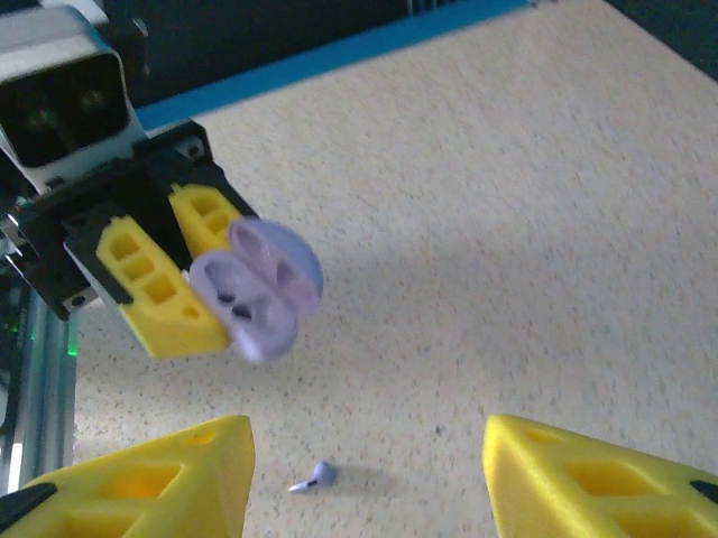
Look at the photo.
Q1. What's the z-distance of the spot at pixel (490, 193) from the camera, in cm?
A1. The depth is 43.0 centimetres.

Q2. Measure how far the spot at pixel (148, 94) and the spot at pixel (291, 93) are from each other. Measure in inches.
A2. Just about 8.2 inches.

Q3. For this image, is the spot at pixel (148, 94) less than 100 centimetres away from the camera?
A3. yes

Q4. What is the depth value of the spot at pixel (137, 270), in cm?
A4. About 16.9 centimetres from the camera.

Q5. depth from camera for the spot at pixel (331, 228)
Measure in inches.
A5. 17.1 inches or so.

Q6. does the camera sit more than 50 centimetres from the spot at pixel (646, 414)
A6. no

